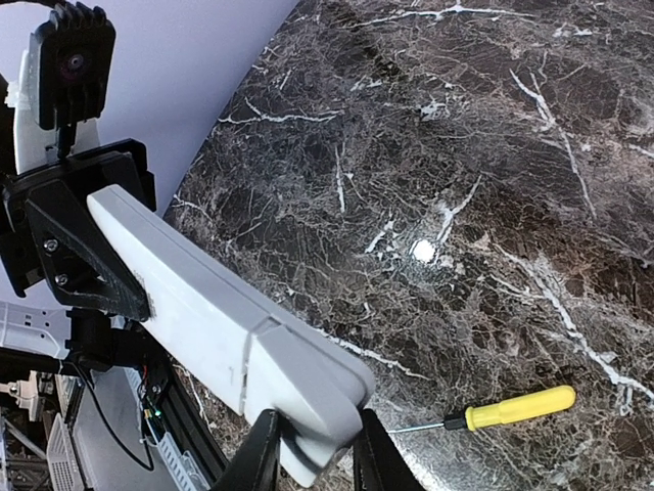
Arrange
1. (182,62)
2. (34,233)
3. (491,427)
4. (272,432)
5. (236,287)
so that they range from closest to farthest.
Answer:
(272,432) → (236,287) → (34,233) → (491,427) → (182,62)

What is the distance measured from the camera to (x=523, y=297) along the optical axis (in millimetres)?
235

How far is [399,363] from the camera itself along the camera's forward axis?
28.2 centimetres

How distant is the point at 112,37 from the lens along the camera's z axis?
11.2 cm

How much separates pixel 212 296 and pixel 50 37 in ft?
0.383

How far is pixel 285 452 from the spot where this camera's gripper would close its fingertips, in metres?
0.019

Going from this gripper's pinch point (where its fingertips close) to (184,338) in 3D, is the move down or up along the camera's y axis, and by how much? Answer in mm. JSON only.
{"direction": "up", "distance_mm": 19}

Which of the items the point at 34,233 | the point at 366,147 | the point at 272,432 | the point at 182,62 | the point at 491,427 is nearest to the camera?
the point at 272,432

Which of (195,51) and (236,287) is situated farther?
(195,51)

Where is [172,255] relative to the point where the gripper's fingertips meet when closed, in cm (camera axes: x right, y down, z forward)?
(-4.8, -4.9, 1.5)

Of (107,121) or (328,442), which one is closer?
(328,442)

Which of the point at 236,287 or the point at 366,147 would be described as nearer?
the point at 236,287

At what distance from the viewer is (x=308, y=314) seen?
35.3cm

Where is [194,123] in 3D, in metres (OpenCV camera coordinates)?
(-0.235, -0.236, 0.617)

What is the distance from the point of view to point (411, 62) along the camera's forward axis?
361 millimetres

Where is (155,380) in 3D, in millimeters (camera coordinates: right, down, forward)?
(-254, 209, 484)

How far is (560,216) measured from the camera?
23.0cm

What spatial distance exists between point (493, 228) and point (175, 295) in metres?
0.248

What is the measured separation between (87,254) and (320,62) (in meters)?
0.442

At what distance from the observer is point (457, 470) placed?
0.223 meters

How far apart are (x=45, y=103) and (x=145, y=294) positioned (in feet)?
0.304

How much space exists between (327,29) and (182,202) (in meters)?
0.379

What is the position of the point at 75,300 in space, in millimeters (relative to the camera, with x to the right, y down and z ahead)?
(-122, 27, 147)

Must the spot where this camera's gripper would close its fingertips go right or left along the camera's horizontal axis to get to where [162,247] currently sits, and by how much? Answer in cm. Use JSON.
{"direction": "left", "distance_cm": 5.2}

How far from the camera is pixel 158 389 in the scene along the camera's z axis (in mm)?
467

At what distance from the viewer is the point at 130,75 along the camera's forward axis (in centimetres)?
49.6

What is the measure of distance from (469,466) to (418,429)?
5.4 centimetres
